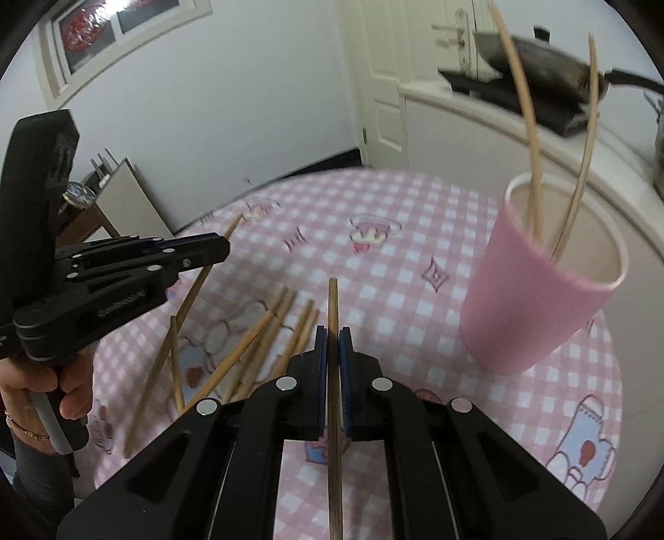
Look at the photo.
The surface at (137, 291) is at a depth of 3.5 inches.
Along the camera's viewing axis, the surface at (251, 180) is 58.5 inches out.
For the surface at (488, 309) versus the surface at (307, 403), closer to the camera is the surface at (307, 403).
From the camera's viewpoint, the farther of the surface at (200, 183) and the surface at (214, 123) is the surface at (200, 183).
